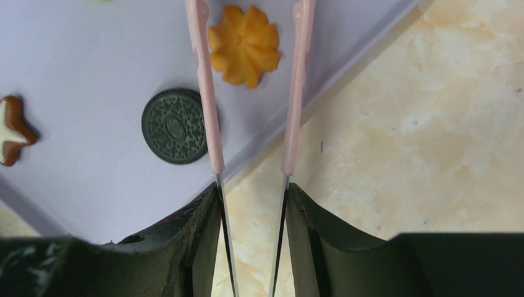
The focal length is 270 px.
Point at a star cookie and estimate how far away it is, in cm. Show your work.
Pixel: (16, 136)
Endpoints: (18, 98), (18, 159)
Span in the image = 159 − 98 = 61 px
Actual span ≈ 4.4 cm
Depth = focal length × actual span / span in the image = 270 × 4.4 / 61 = 19.5 cm
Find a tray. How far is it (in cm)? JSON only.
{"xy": [93, 54], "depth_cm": 16.8}
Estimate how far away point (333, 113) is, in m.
0.162
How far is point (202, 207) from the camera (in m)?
0.103
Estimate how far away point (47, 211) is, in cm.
20.3
